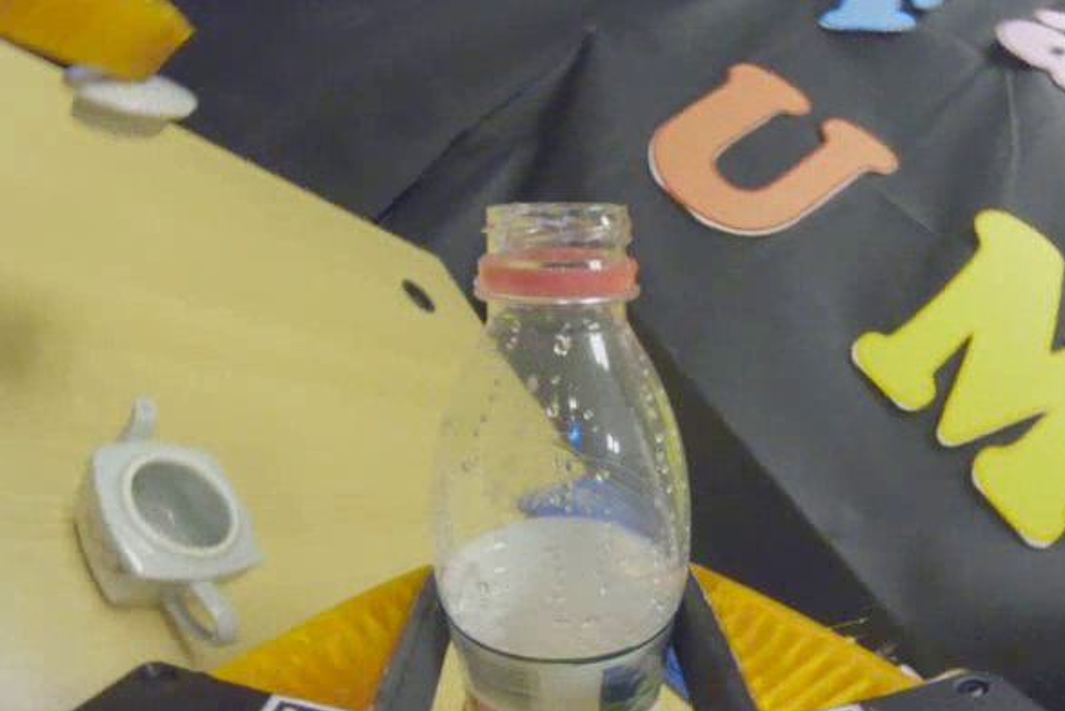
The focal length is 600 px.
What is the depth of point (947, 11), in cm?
65.1
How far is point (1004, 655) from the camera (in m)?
0.424
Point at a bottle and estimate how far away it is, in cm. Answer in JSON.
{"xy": [562, 471], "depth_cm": 11.1}
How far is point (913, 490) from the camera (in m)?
0.563
